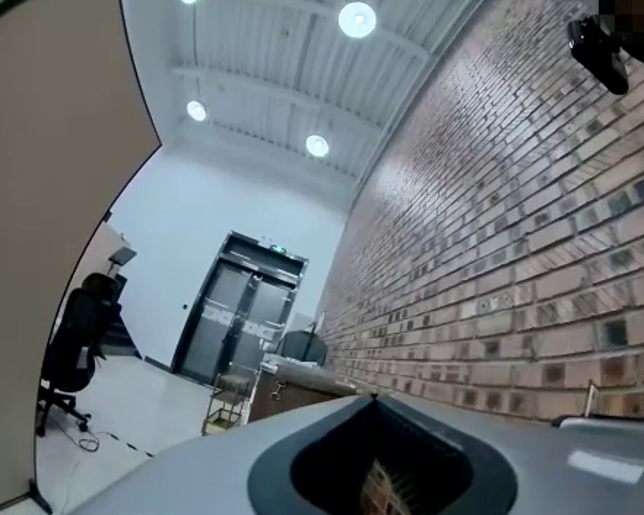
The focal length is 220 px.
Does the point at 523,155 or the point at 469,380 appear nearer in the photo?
the point at 469,380

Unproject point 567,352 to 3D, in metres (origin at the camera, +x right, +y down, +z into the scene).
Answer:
(0.413, 0.151, 0.209)

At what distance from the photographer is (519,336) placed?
32.5 centimetres

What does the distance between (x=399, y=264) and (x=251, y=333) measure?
3691 millimetres

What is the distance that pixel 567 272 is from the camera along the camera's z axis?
0.267 meters

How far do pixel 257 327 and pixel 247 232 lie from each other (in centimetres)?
202.1

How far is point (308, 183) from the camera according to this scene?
5.698m

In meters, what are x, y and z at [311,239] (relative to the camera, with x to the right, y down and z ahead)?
(-0.236, -0.403, 5.125)

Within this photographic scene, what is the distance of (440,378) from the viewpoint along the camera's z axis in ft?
1.644

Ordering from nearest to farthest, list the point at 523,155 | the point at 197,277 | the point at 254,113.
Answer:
the point at 523,155, the point at 197,277, the point at 254,113

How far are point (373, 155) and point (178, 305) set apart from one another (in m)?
5.063

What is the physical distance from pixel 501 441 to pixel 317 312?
417.4 centimetres

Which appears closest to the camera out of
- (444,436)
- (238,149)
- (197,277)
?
(444,436)

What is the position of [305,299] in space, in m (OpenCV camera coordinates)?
(-0.344, 0.867, 4.540)

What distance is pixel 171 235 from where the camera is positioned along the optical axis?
4.388 m

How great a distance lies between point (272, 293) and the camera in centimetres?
449.6

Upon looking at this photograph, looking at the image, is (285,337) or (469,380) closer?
(469,380)

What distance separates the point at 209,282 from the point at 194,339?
1119 mm

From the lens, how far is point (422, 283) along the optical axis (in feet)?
2.718

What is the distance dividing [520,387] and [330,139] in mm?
5844

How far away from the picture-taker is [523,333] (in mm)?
317

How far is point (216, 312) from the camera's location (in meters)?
4.089

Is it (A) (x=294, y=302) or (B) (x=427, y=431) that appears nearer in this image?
(B) (x=427, y=431)
